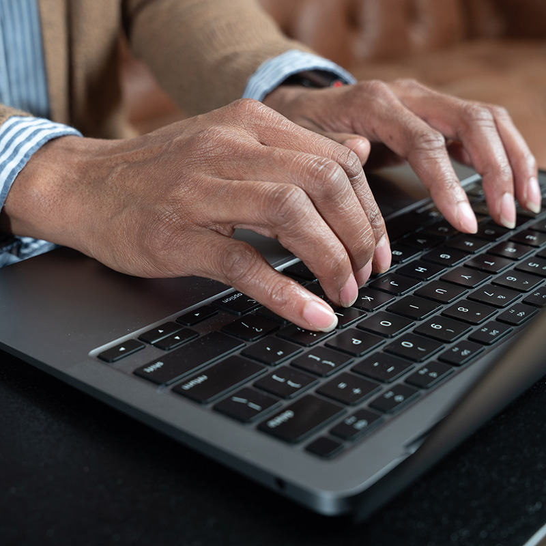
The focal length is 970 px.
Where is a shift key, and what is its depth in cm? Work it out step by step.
Location: (188, 357)
Edges: (140, 377), (237, 340)
Apparent span = √((237 − 140)² + (377 − 340)²) = 104 px
Physical span ≈ 4.1 cm
Depth = focal length × physical span ÷ apparent span = 970 × 4.1 ÷ 104 = 38.2 cm
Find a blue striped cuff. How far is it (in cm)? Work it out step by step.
Location: (286, 69)
Edges: (246, 83), (343, 68)
Apparent span = √((343 − 246)² + (83 − 68)²) = 98 px
Physical span ≈ 6.6 cm
Depth = focal length × physical span ÷ apparent span = 970 × 6.6 ÷ 98 = 65.3 cm
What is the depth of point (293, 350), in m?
0.39
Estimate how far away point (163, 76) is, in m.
0.77
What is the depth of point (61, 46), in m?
0.71
